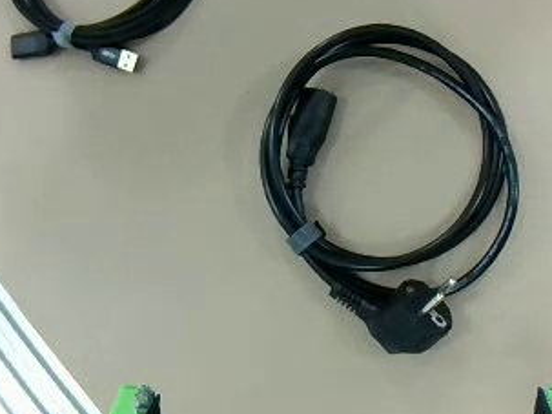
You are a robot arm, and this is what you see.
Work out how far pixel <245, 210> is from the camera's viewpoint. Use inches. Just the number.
15.7
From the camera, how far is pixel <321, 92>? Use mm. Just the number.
385
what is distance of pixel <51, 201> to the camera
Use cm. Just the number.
41.9
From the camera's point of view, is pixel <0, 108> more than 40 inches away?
nope
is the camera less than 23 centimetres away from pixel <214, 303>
nope
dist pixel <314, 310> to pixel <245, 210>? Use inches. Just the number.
2.9
